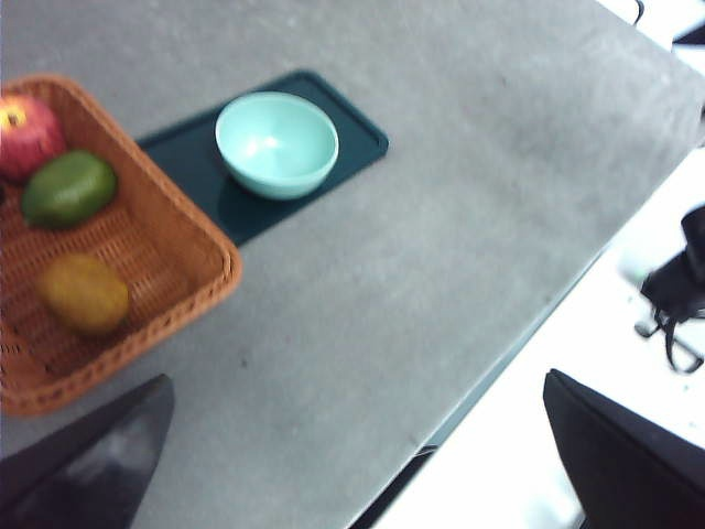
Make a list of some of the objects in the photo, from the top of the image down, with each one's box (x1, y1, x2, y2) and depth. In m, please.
- dark teal tray: [139, 71, 389, 246]; 0.534 m
- orange woven basket: [0, 75, 241, 415]; 0.450 m
- mint green bowl: [215, 91, 338, 199]; 0.555 m
- green avocado: [21, 150, 117, 229]; 0.418 m

